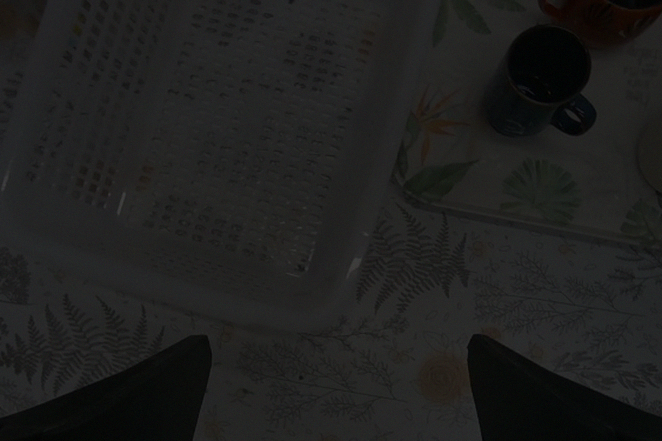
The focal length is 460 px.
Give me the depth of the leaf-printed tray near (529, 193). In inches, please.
I'd estimate 16.4 in.
